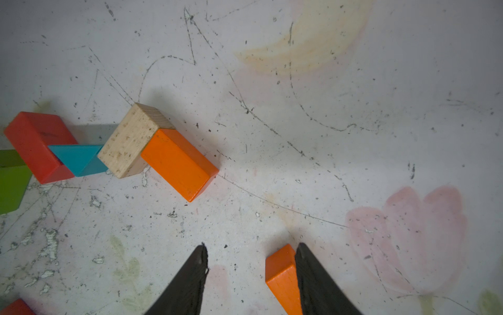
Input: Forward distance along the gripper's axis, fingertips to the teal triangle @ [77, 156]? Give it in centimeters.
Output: 7.9cm
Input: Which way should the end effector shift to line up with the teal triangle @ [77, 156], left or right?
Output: left
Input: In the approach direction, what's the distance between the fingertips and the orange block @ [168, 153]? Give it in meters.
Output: 0.073m
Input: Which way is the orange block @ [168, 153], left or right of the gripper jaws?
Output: left
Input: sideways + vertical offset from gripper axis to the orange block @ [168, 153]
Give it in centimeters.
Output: left: 7.0cm, up: 2.1cm
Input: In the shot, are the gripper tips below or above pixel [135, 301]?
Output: above
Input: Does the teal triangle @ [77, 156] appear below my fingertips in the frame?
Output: no
